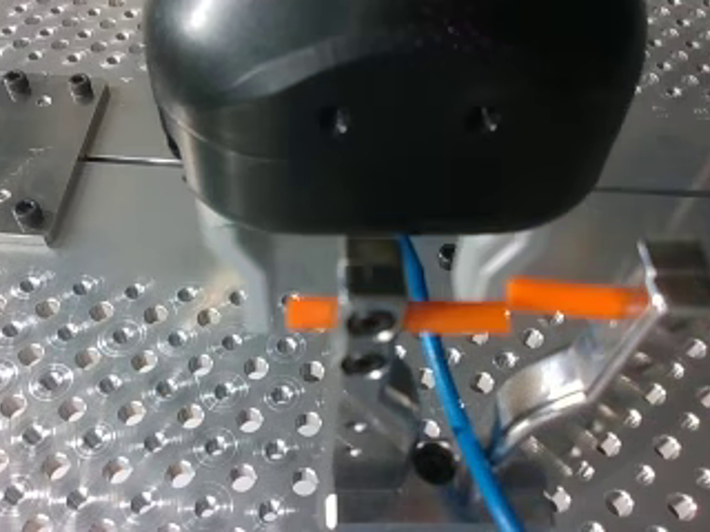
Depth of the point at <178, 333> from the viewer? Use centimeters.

About 24.5 cm.

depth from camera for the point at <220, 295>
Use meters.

0.256 m or so.

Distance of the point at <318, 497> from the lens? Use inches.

The depth is 8.3 in.

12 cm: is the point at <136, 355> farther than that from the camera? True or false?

true

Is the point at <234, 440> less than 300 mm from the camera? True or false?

true

